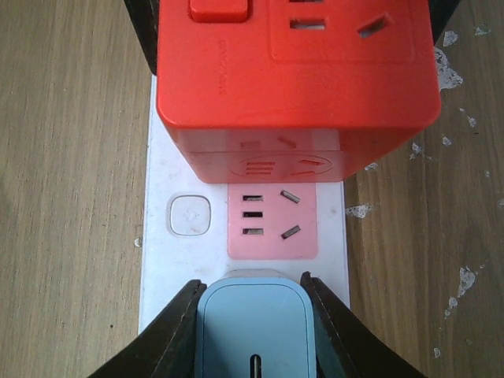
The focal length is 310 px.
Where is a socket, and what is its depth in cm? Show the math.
Position in the image: (272, 216)
Edge pixels: (228, 221), (316, 221)
Size in the image = 316 - 228 = 88 px
Real size: about 3.3 cm
Depth = focal length * real size / size in the image = 310 * 3.3 / 88 = 11.6 cm
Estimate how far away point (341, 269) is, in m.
0.117
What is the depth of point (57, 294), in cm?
14.0
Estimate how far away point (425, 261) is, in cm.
14.4
